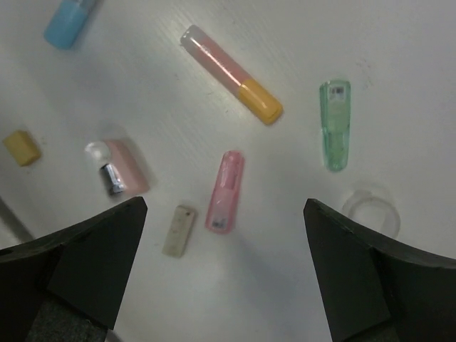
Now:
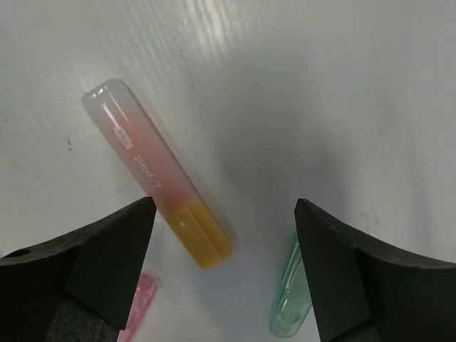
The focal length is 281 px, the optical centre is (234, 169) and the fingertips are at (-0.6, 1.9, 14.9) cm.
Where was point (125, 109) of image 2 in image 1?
[202, 37]
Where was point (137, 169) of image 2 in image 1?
[215, 65]
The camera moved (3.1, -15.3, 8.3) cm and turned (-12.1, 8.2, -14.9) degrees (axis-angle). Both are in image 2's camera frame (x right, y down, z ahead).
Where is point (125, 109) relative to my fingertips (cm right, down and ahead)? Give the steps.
In image 1: (202, 37)
Lens distortion: small
Without the rotation = (202, 37) rotated by (12.1, -8.2, 14.9) degrees = (203, -58)
Shift in y = -58 - 109 = -167 px
Pixels from centre = -58 - 169 = -227 px
Depth = (focal length * move down - pixels from centre * move ahead) / shift = (281 * (-15.3) - (-227) * 8.3) / (-167) = (-4299.3 - (-1884.1)) / (-167) = -2415.2 / (-167) = 14.5 cm
Right of the camera = (x - centre x) * depth / focal length = (125 - 234) * 14.5 / 281 = -5.6 cm
Down from the camera = (y - centre y) * depth / focal length = (109 - 169) * 14.5 / 281 = -3.1 cm
From the fingertips = (right, down, depth) - fingertips = (-5.6, -3.1, 14.5) - (-0.6, 1.9, 14.9) = (-5.0, -5.0, -0.4) cm
Between the fingers? no
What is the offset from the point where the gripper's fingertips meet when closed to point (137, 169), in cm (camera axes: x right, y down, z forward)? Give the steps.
In image 1: (215, 65)
Lens distortion: small
Without the rotation = (215, 65) rotated by (12.1, -8.2, 14.9) degrees = (209, -18)
Shift in y = -18 - 169 = -187 px
Pixels from centre = -18 - 169 = -187 px
Depth = (focal length * move down - pixels from centre * move ahead) / shift = (281 * (-15.3) - (-187) * 8.3) / (-187) = (-4299.3 - (-1552.1)) / (-187) = -2747.2 / (-187) = 14.7 cm
Right of the camera = (x - centre x) * depth / focal length = (137 - 234) * 14.7 / 281 = -5.1 cm
Down from the camera = (y - centre y) * depth / focal length = (169 - 169) * 14.7 / 281 = 0.0 cm
From the fingertips = (right, down, depth) - fingertips = (-5.1, 0.0, 14.7) - (-0.6, 1.9, 14.9) = (-4.5, -1.9, -0.2) cm
Between the fingers? maybe
